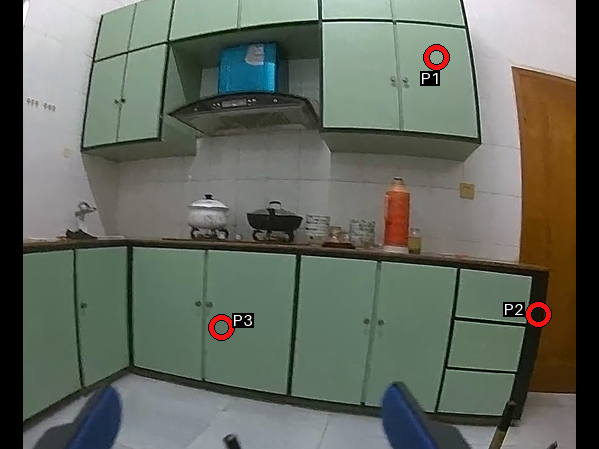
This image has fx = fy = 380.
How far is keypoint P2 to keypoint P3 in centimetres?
156 centimetres
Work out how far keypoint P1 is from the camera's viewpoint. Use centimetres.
174 centimetres
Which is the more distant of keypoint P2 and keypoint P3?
keypoint P3
